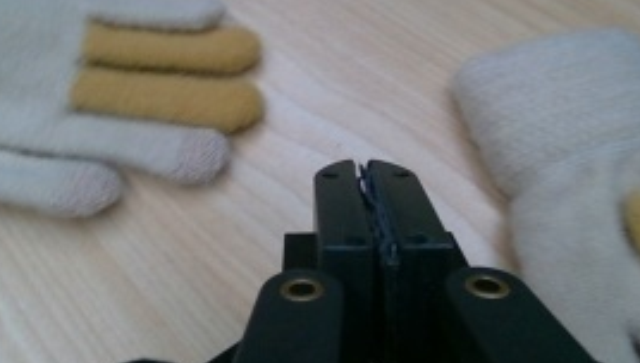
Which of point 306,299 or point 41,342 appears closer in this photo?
point 306,299

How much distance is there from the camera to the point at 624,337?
5.54 inches

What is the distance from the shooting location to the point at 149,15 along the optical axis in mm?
189

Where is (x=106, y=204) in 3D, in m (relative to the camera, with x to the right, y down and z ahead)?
(-0.070, 0.007, 0.171)

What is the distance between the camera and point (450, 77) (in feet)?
0.658

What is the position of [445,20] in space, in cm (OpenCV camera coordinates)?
(5.2, -6.7, 21.4)

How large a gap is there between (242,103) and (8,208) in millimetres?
86

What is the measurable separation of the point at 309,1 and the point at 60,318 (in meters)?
0.152

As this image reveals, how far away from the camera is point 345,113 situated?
0.631ft

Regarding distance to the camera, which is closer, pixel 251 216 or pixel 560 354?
pixel 560 354

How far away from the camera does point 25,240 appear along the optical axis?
168mm

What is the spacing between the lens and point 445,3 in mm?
218

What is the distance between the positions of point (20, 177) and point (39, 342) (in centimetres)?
5.7

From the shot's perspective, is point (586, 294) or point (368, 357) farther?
point (586, 294)

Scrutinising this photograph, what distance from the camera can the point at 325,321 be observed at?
0.211 feet

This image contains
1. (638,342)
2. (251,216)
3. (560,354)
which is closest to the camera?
(560,354)

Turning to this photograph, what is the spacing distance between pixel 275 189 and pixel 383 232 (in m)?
0.096

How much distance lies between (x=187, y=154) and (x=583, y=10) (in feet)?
0.570

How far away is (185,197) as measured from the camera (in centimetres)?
17.6

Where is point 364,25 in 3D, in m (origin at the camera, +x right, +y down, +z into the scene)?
(0.018, -0.065, 0.212)

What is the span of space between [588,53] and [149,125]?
0.153 metres

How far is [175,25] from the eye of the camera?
7.52 inches

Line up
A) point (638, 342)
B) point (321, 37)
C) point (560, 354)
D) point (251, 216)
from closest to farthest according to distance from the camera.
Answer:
point (560, 354)
point (638, 342)
point (251, 216)
point (321, 37)
